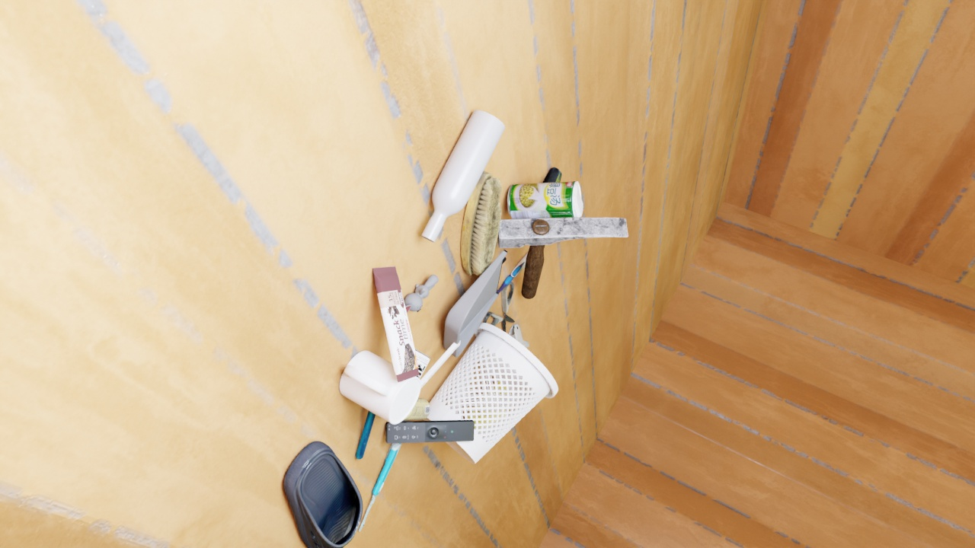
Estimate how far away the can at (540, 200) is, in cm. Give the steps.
Edges: (507, 201), (583, 199)
Physical span parallel to the image plane ≈ 13.2 cm
Span in the image = √((583 − 507)² + (201 − 199)²) = 76 px
Focal length ≈ 700 px
Depth = focal length × physical span ÷ span in the image = 700 × 13.2 ÷ 76 = 121.6 cm
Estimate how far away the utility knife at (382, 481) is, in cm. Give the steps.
Edges: (397, 443), (359, 531)
Physical span parallel to the image plane ≈ 16.9 cm
Span in the image = √((397 − 359)² + (531 − 443)²) = 96 px
Depth = focal length × physical span ÷ span in the image = 700 × 16.9 ÷ 96 = 123.2 cm
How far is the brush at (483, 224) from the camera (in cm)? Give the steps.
Edges: (490, 173), (473, 276)
Physical span parallel to the image plane ≈ 17.0 cm
Span in the image = √((490 − 473)² + (276 − 173)²) = 104 px
Depth = focal length × physical span ÷ span in the image = 700 × 17.0 ÷ 104 = 114.4 cm
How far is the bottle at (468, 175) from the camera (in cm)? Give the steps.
Edges: (492, 114), (427, 239)
Physical span parallel to the image plane ≈ 20.2 cm
Span in the image = √((492 − 427)² + (239 − 114)²) = 141 px
Depth = focal length × physical span ÷ span in the image = 700 × 20.2 ÷ 141 = 100.3 cm
